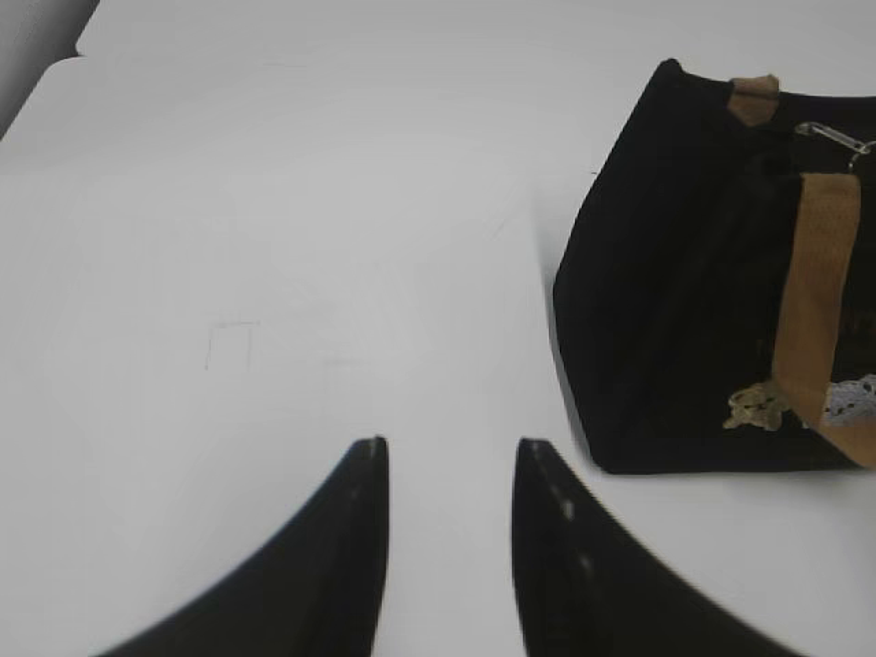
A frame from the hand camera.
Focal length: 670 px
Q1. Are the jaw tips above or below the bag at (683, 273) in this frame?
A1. below

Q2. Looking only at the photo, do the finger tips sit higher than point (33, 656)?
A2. yes

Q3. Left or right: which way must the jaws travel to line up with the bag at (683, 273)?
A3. right

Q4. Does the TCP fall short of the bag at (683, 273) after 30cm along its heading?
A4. no

